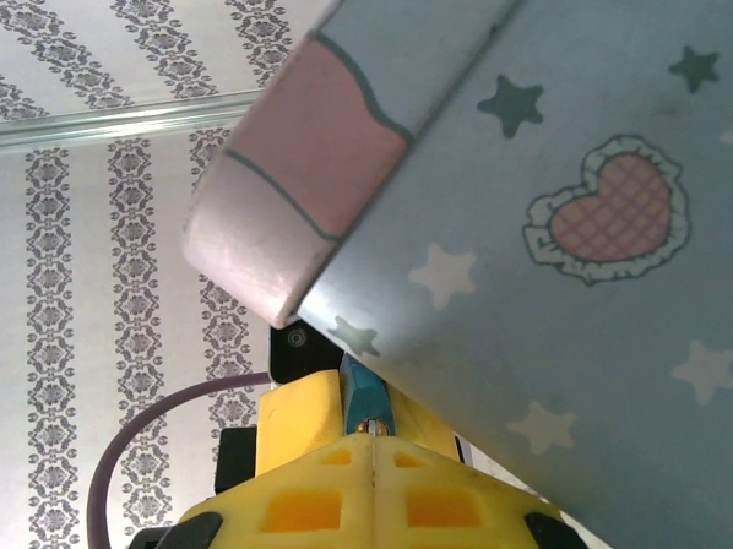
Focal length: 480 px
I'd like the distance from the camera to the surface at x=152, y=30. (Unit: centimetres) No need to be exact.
63 centimetres.
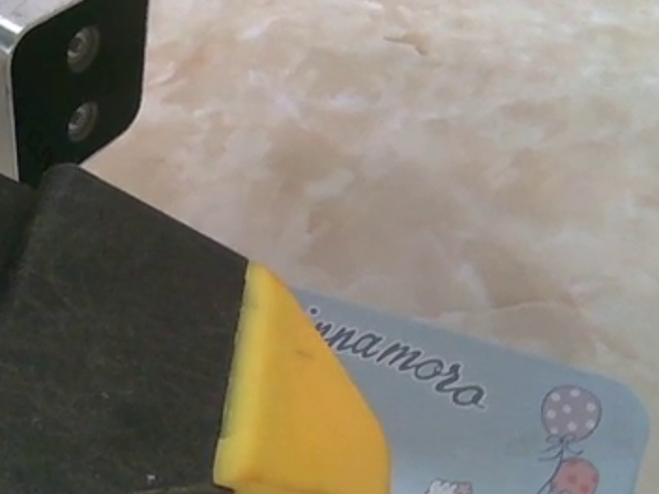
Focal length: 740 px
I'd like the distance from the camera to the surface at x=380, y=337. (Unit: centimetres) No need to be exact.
24 centimetres.
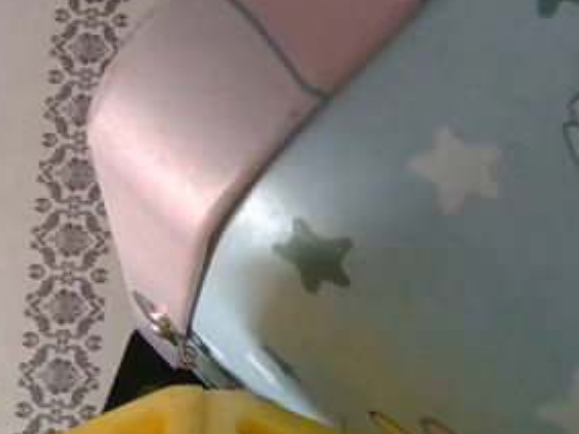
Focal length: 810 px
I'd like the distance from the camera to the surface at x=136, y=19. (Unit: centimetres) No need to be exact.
74 centimetres.
